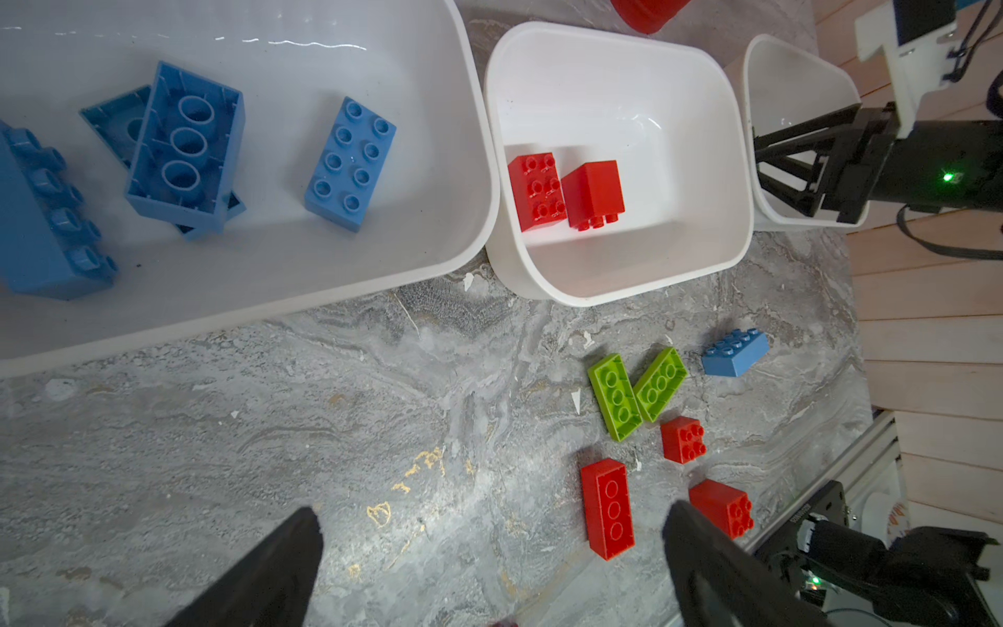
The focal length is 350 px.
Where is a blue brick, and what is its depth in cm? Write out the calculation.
Location: (350, 164)
Edge pixels: (329, 219), (372, 111)
Apparent span = sqrt((372 - 329)^2 + (219 - 111)^2) = 116 px
True span ≈ 6.6 cm
Distance = focal length * true span / apparent span = 350 * 6.6 / 116 = 19.9 cm
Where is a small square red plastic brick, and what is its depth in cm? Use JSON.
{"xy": [722, 503], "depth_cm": 32.1}
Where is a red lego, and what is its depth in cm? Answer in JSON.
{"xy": [604, 477], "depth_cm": 27.8}
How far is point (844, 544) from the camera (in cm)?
38.8
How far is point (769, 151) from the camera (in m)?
0.327
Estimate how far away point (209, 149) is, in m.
0.165
